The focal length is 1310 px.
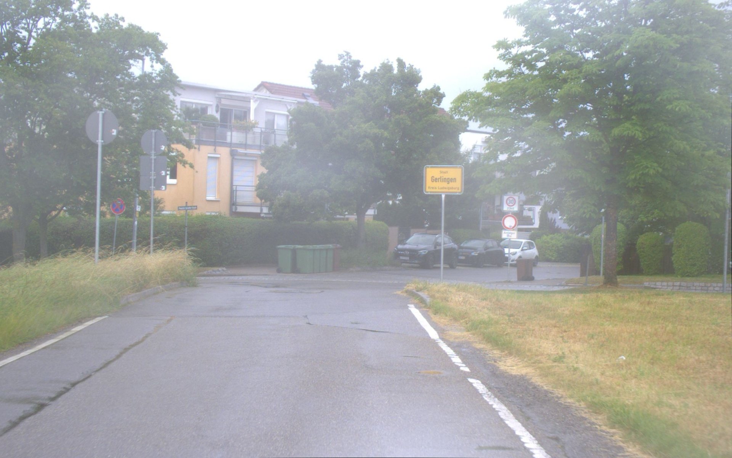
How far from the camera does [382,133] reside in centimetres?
5190

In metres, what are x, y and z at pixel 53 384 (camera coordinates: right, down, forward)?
(-2.72, 1.39, 11.42)

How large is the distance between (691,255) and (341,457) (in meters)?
40.6

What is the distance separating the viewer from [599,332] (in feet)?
54.1

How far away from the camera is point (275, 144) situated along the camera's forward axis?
215ft

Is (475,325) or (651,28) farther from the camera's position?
(651,28)

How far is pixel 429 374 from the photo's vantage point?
12.6m

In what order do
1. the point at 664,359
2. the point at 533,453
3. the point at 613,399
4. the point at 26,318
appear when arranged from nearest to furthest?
the point at 533,453 < the point at 613,399 < the point at 664,359 < the point at 26,318

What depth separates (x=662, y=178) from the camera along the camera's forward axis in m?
29.5

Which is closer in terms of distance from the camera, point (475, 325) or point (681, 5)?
point (475, 325)

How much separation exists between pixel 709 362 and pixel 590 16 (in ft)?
63.7

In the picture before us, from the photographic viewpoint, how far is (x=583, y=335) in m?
15.9

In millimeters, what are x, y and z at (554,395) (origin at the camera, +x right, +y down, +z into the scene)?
(1643, 1461, 11262)

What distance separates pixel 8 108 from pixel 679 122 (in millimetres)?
18272

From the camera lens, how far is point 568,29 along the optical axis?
31.5 m

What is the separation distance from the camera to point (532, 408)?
1060cm

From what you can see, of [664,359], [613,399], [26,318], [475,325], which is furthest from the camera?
[475,325]

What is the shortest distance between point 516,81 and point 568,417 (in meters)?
22.9

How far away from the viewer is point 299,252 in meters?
50.4

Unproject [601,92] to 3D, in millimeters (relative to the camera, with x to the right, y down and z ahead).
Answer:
(5537, -3037, 30396)

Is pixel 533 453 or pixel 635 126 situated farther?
pixel 635 126

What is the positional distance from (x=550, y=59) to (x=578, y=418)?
2264 centimetres

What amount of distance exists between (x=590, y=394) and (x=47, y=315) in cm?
806
